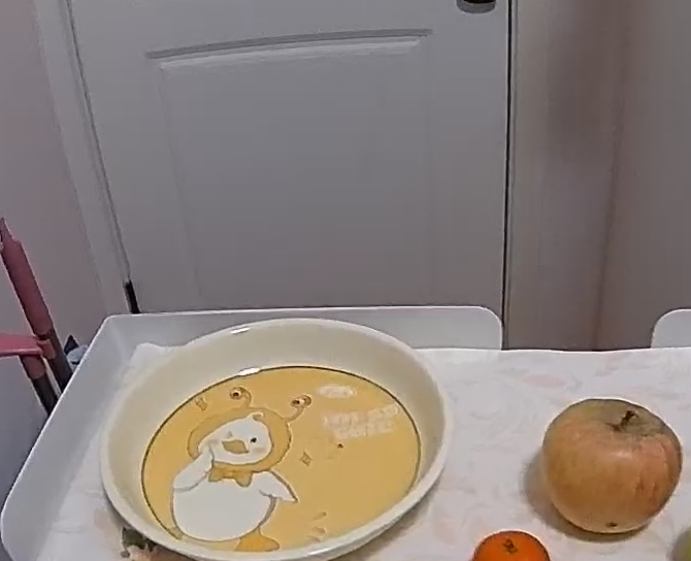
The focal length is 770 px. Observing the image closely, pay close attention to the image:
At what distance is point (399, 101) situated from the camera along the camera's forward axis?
4.306 feet

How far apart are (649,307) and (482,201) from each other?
394mm

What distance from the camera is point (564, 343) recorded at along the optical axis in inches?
60.85

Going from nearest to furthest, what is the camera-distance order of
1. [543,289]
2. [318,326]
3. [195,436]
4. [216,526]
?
[216,526], [195,436], [318,326], [543,289]

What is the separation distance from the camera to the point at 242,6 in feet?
4.099

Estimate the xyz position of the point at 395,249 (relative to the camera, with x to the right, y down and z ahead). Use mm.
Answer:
(94, -60, 1463)

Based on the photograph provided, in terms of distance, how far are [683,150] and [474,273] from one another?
0.597 meters

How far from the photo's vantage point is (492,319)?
0.498 m

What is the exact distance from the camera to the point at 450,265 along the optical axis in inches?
58.03

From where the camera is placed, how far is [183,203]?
144.9cm

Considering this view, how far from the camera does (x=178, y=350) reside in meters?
0.484

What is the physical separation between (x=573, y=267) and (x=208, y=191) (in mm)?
709

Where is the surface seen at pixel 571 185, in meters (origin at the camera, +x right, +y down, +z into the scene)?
(0.406, -0.182, 1.358)

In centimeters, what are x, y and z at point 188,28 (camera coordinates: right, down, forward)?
(-27.4, -44.4, 127.4)

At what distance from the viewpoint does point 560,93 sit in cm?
126.8

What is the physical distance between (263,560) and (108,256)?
127.4cm

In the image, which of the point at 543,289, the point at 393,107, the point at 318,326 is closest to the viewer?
the point at 318,326

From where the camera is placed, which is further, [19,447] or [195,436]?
[19,447]

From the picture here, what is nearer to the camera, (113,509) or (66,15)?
(113,509)

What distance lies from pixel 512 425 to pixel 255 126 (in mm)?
1018

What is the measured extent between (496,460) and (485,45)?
970 mm

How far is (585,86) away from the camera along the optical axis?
125.7cm

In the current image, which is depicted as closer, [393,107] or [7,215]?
[7,215]
